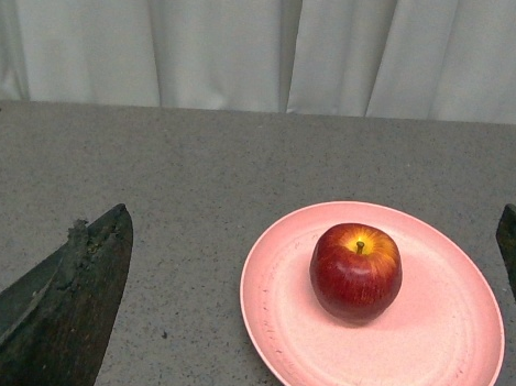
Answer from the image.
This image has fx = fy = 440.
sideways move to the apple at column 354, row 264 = right by 5.8 centimeters
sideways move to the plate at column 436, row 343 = right by 13.3 centimeters
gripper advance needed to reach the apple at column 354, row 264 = 17.6 centimeters
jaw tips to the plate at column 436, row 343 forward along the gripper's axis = 15.8 centimeters
